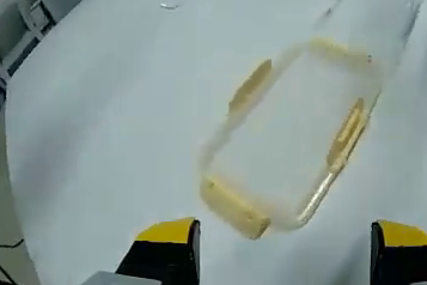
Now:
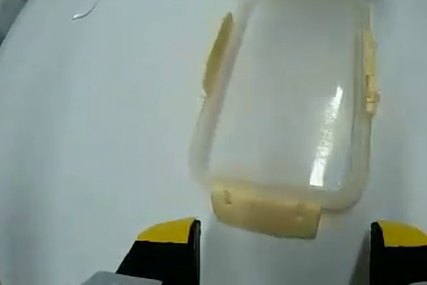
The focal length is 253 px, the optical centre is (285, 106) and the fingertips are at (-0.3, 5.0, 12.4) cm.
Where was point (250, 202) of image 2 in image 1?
[223, 194]
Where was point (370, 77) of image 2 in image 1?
[345, 144]
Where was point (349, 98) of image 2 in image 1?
[325, 154]
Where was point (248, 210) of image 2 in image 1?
[220, 200]
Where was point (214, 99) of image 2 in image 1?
[234, 119]
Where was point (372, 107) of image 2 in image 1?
[338, 166]
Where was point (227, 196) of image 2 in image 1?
[211, 185]
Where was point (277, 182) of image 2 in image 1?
[249, 191]
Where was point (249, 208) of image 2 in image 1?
[221, 199]
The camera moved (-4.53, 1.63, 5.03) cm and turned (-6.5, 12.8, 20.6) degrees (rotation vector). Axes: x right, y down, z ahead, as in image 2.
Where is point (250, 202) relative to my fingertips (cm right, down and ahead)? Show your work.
In image 1: (223, 194)
Lens distortion: small
Without the rotation = (223, 194) rotated by (6.5, -12.8, -20.6) degrees = (196, 195)
Parallax in x = 196 - 250 = -54 px
Pixels from centre = 196 - 285 = -89 px
Depth = (focal length * move right - pixels from centre * move ahead) / parallax = (253 * (-4.53) - (-89) * 5.03) / (-54) = (-1146.09 - (-447.67)) / (-54) = -698.42 / (-54) = 12.9 cm
Right of the camera: about -1.9 cm
Down from the camera: about 5.2 cm
From the fingertips = (right, down, depth) - fingertips = (-1.9, 5.2, 12.9) - (-0.3, 5.0, 12.4) = (-1.6, 0.2, 0.5) cm
Would the fingertips close on that exact spot? maybe
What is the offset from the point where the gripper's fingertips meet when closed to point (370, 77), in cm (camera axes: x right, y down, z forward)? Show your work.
In image 1: (345, 144)
Lens distortion: small
Without the rotation = (345, 144) rotated by (6.5, -12.8, -20.6) degrees = (292, 102)
Parallax in x = 292 - 370 = -78 px
Pixels from centre = 292 - 285 = 7 px
Depth = (focal length * move right - pixels from centre * move ahead) / parallax = (253 * (-4.53) - 7 * 5.03) / (-78) = (-1146.09 - 35.21) / (-78) = -1181.3 / (-78) = 15.1 cm
Right of the camera: about 5.3 cm
Down from the camera: about -1.9 cm
From the fingertips = (right, down, depth) - fingertips = (5.3, -1.9, 15.1) - (-0.3, 5.0, 12.4) = (5.6, -6.9, 2.7) cm
Would the fingertips close on that exact spot? no
